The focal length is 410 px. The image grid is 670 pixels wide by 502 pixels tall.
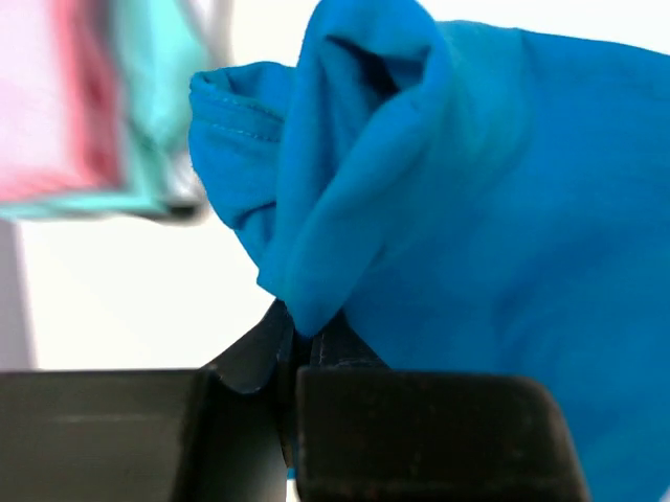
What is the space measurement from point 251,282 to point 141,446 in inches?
10.61

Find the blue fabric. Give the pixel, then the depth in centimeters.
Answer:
(440,199), 15.2 centimeters

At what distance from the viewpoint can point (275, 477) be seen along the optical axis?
3.02 inches

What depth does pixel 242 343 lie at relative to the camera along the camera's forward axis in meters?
0.095

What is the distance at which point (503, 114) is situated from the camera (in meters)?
0.149

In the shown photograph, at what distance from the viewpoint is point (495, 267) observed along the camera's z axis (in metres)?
0.166

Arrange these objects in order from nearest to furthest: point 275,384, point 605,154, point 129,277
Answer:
point 275,384, point 605,154, point 129,277

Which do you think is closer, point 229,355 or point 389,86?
point 229,355

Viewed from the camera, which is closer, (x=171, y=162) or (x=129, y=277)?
(x=171, y=162)

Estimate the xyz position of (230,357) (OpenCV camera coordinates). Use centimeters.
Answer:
(-2.0, 2.2, 8.7)

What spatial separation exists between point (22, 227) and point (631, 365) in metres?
0.495

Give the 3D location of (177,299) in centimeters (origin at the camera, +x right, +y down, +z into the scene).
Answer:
(-12.0, 3.6, 32.9)

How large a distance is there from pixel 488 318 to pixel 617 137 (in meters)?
0.087

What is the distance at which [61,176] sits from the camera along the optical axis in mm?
219

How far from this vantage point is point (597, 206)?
0.541 ft

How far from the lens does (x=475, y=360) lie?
179 mm

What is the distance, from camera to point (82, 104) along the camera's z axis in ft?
0.674

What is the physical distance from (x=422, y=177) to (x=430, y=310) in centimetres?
5.5
